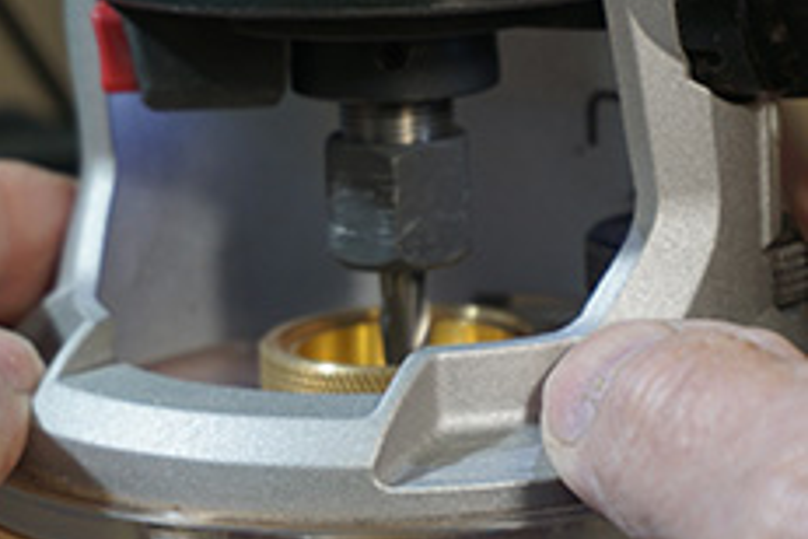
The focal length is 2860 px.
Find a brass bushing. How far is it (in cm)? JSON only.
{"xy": [362, 348], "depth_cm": 37.6}
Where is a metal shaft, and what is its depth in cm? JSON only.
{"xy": [404, 313], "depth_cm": 35.9}
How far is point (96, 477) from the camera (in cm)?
32.5
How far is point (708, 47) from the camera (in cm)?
31.9
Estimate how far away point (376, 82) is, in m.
0.338
